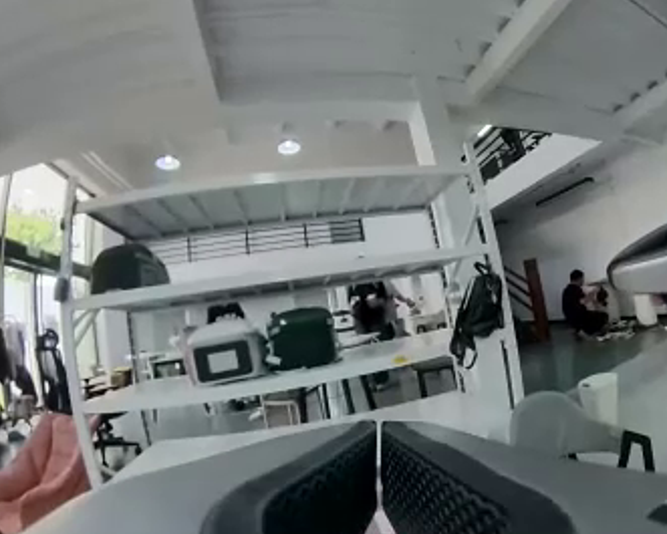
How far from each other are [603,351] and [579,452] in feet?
8.604

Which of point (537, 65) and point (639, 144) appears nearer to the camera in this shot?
point (537, 65)

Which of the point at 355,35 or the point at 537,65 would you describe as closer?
the point at 355,35

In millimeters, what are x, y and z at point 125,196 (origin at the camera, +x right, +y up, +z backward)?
(-928, 311, -1232)

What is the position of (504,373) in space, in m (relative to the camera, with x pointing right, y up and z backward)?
(1.073, -0.686, -1.674)

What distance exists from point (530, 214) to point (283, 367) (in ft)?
18.519

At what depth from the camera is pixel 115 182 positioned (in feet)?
19.944

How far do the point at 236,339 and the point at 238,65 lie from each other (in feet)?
5.787

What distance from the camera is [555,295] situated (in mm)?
4651

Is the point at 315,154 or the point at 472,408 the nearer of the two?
the point at 472,408

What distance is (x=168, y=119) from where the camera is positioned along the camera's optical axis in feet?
6.222

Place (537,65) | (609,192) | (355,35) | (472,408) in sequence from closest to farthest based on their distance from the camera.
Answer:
1. (472,408)
2. (355,35)
3. (537,65)
4. (609,192)

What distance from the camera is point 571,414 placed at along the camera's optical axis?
0.881 m

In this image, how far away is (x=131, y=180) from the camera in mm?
6525

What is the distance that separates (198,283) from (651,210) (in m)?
5.232

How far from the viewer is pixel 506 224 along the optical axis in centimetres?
560.2

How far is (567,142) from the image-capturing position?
3141 millimetres

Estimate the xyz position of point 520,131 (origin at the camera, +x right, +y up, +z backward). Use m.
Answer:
(3.116, 2.339, -4.312)

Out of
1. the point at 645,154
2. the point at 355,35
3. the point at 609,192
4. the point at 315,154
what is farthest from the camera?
the point at 315,154

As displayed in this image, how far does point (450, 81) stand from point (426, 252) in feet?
5.705

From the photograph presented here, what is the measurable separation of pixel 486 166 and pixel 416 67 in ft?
13.572

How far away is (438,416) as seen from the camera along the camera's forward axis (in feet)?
4.841

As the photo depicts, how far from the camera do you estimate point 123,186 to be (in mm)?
6318
